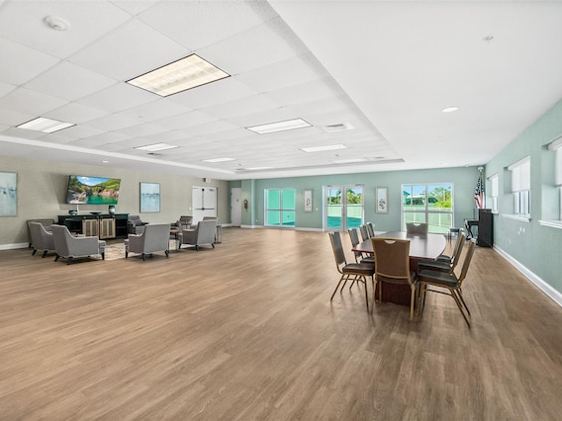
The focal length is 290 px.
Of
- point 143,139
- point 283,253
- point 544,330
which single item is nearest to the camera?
point 544,330

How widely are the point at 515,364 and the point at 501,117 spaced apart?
3949 millimetres

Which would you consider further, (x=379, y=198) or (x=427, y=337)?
(x=379, y=198)

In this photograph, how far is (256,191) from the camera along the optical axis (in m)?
16.1

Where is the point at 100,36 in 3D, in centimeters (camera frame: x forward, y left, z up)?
(265, 170, 165)

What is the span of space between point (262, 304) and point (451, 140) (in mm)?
5640

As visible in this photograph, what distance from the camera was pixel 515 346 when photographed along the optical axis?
9.08 feet

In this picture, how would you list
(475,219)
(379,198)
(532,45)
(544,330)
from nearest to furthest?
(532,45) → (544,330) → (475,219) → (379,198)

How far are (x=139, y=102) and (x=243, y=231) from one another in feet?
32.3

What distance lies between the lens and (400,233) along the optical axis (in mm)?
5681

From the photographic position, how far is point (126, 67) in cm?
327

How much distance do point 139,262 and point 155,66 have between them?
466 centimetres

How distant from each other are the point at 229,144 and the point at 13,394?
6.19 metres

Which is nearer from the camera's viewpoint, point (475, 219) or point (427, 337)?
point (427, 337)

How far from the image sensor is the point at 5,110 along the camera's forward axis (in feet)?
14.8

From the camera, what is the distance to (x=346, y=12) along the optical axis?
218cm

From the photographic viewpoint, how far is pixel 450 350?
2668 millimetres

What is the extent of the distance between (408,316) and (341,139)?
15.1 feet

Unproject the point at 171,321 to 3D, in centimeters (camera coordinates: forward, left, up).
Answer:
(324, 125, -127)

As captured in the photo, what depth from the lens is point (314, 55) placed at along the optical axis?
3002 millimetres

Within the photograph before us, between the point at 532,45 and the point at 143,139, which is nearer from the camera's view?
the point at 532,45

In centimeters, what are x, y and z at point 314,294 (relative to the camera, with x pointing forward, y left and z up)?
(431, -49, -124)

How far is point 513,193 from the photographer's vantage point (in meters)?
7.23
